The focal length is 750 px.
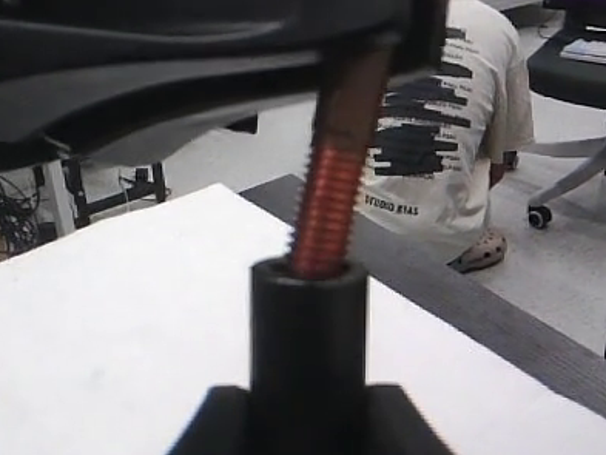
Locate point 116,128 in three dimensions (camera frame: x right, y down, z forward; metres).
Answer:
(-0.034, -0.018, 0.137)

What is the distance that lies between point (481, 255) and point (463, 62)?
21.91 inches

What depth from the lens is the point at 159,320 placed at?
0.60 meters

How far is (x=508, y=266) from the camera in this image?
195.5cm

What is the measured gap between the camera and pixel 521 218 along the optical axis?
216.8 centimetres

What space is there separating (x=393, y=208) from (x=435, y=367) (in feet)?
3.51

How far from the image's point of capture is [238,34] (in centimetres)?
10.5

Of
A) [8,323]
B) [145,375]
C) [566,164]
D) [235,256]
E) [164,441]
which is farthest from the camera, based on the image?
[566,164]

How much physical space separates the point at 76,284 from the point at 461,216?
112.6 centimetres

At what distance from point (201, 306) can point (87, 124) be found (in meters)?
0.48

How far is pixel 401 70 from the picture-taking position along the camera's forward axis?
11.4 centimetres

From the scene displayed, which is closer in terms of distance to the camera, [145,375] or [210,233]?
[145,375]

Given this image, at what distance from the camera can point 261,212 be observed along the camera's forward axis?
746 millimetres

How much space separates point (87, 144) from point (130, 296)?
0.50 m

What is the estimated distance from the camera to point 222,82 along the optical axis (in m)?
0.12

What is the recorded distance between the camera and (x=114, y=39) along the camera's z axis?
0.11 metres

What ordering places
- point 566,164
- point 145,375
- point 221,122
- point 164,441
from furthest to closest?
point 566,164, point 145,375, point 164,441, point 221,122

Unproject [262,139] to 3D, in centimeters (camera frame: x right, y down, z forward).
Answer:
(-14.0, -30.8, 263.4)

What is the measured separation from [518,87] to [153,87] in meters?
1.68

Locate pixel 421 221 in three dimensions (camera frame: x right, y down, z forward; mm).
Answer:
(254, -13, 1608)

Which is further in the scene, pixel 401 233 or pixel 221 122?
pixel 401 233

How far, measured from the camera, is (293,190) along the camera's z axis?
0.79 m

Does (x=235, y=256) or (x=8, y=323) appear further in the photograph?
(x=235, y=256)
